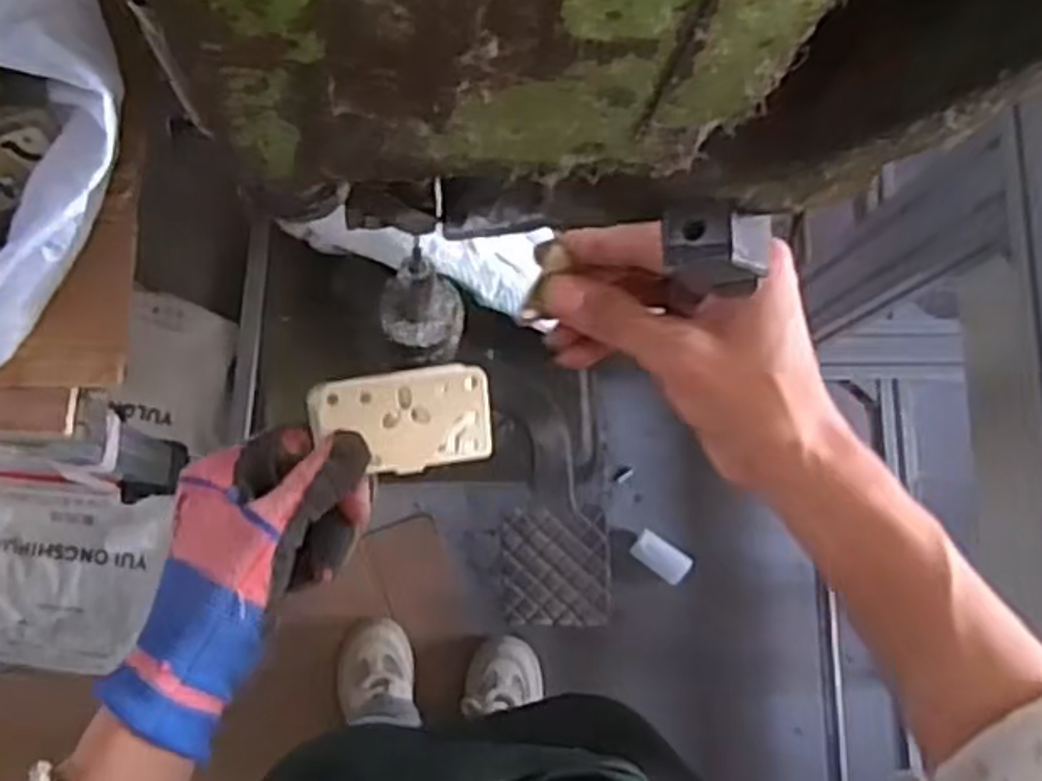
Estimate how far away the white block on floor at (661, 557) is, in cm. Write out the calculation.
Edges: (634, 539), (687, 576)
Real span: about 9.0 cm
Span in pixels = sqrt((687 - 634)^2 + (576 - 539)^2) = 65 px
Focal length: about 980 px
Depth = focal length * real span / span in pixels = 980 * 9.0 / 65 = 135.7 cm
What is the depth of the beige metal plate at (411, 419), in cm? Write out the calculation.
Edges: (310, 430), (491, 402)
Real span: about 8.2 cm
Span in pixels = sqrt((491 - 310)^2 + (430 - 402)^2) = 183 px
Depth = focal length * real span / span in pixels = 980 * 8.2 / 183 = 43.9 cm
